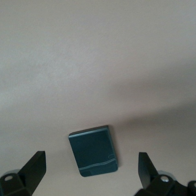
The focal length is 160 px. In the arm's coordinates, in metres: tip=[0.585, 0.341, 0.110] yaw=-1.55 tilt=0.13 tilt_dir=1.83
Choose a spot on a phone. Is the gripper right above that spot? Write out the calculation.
Phone: pixel (93, 150)
Going straight down, the gripper lands at: (105, 122)
Error right in the image ≈ -0.019 m
Error up in the image ≈ -0.046 m
Image right, in the arm's axes = (cos(yaw), sin(yaw)) = (cos(-1.55), sin(-1.55)) = (0.021, -1.000)
Image up, in the arm's axes = (-sin(yaw), cos(yaw)) = (1.000, 0.021)
Move = error right × image right + error up × image up = -0.019 × (0.021, -1.000) + (-0.046) × (1.000, 0.021) = (-0.046, 0.018) m
Goal = tip + move = (0.585, 0.341) + (-0.046, 0.018) = (0.539, 0.359) m
Distance to move = √((-0.046)² + 0.018²) = 0.049 m
Lined up (within 0.02 m)? 0.049 ≥ 0.02, so no
